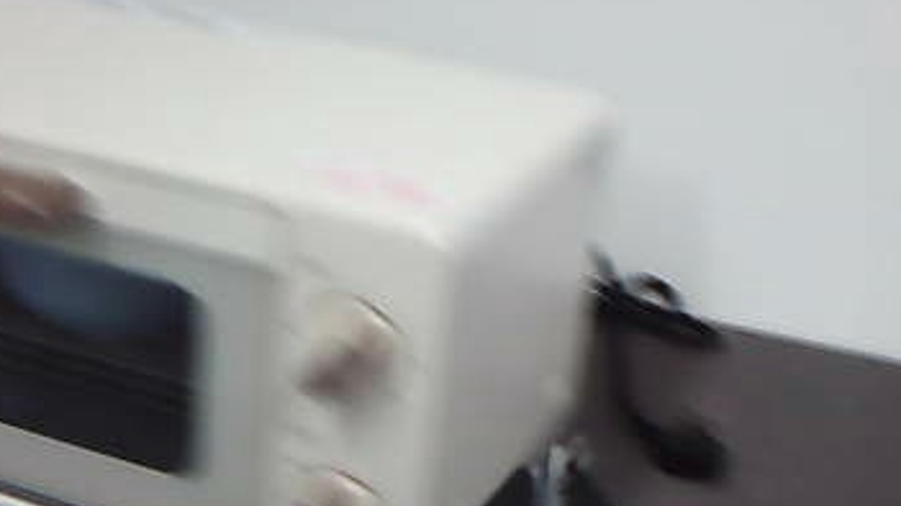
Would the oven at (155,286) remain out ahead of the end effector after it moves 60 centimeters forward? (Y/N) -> N
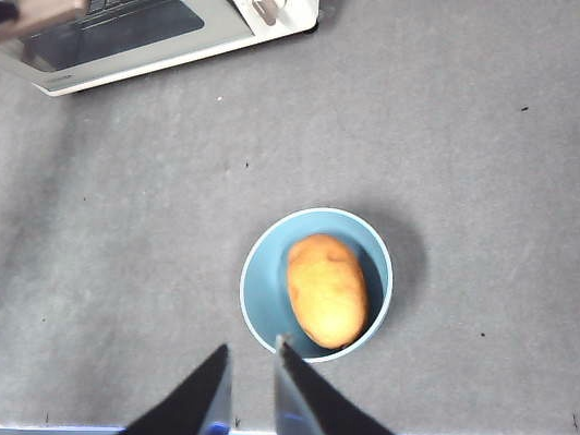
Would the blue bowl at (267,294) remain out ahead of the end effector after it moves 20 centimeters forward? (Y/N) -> Y
